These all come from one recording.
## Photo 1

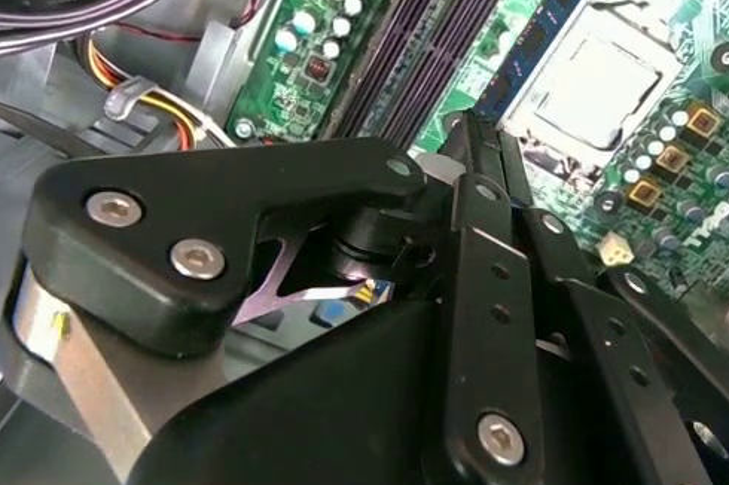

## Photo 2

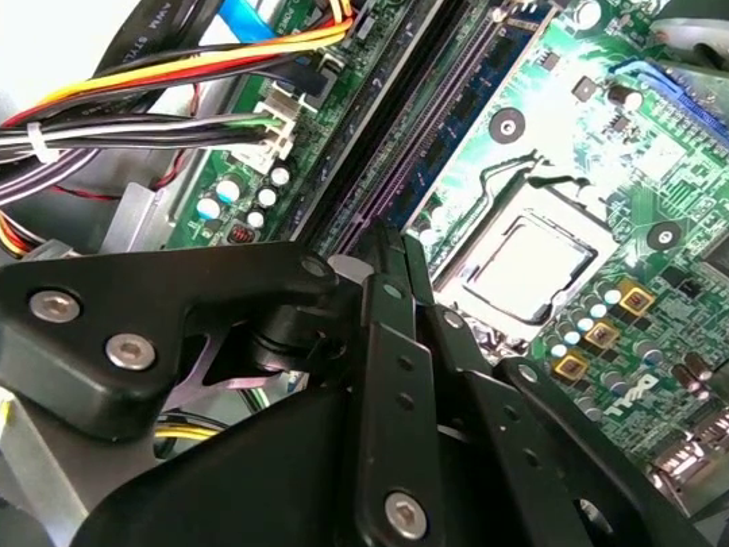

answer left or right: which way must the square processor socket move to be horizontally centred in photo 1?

left

